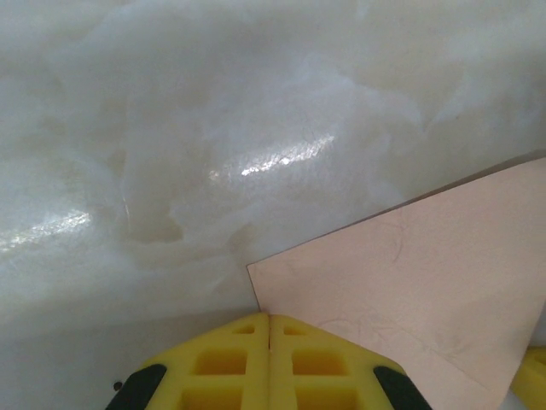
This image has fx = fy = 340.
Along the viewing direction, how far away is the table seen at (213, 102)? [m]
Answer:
0.082
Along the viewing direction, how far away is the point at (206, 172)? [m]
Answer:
0.084
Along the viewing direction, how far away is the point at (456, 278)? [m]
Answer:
0.113
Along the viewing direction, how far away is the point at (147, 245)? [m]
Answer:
0.081
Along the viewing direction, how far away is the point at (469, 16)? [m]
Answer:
0.103
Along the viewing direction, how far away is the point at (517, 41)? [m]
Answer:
0.111
